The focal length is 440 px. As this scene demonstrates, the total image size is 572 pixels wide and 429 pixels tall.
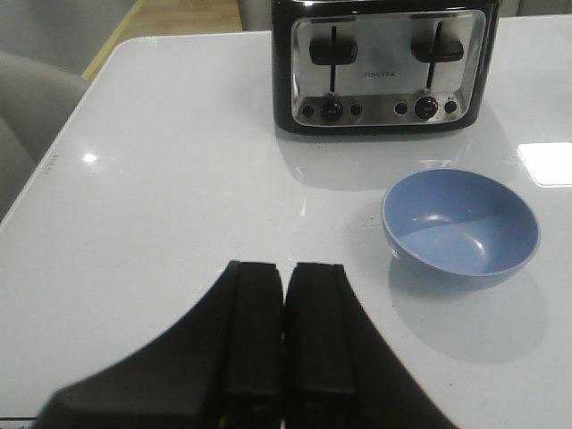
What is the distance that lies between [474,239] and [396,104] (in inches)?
7.71

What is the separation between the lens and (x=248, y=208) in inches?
19.74

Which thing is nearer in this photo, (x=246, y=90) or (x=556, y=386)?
(x=556, y=386)

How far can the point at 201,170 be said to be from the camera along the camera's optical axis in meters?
0.56

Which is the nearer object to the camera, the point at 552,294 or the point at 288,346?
the point at 288,346

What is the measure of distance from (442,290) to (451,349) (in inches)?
2.31

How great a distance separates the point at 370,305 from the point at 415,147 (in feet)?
0.81

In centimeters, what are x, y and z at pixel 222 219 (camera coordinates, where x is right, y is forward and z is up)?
(-7.3, 49.1, -2.8)

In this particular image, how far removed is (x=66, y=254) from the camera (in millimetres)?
467

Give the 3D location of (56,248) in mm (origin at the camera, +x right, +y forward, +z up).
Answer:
(-247, 474, -58)

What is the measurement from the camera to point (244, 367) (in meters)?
0.08

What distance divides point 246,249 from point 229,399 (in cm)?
38.7

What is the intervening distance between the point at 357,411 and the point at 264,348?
0.02m

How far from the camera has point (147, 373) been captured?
2.67 inches

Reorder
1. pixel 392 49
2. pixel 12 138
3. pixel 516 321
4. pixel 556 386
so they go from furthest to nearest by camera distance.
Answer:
pixel 12 138
pixel 392 49
pixel 516 321
pixel 556 386

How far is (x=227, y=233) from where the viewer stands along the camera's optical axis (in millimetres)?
475

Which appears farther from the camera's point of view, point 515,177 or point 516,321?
point 515,177

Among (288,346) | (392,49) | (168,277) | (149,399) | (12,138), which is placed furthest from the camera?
(12,138)

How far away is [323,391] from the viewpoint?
0.07 meters

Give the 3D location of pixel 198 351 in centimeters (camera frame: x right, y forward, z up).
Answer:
(-1.5, 7.5, -2.7)

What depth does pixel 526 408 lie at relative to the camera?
1.074 ft

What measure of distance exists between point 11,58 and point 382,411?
796 mm

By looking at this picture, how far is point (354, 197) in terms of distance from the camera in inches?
19.83
